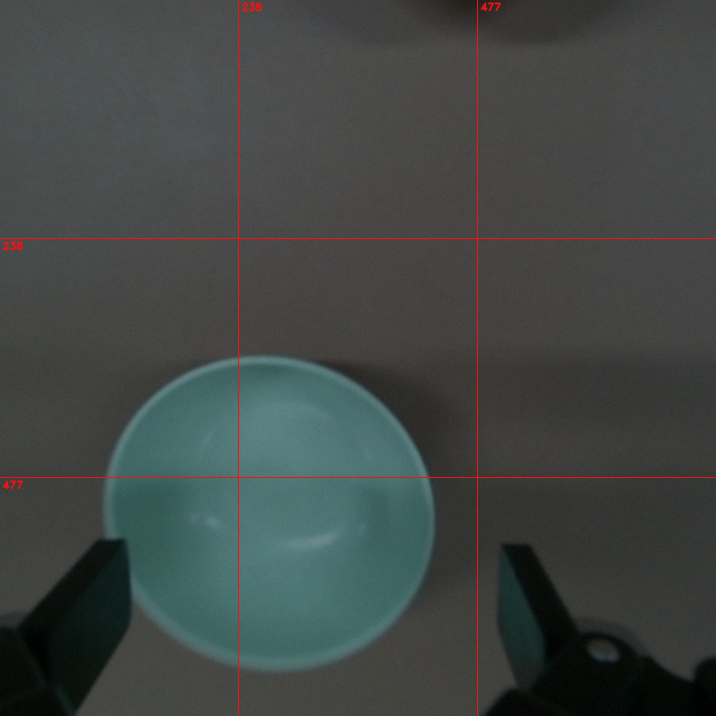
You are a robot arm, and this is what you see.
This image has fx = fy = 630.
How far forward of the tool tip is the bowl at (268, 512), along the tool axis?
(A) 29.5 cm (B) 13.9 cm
(B)
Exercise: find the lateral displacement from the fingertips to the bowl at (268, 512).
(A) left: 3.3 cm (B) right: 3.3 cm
(A)
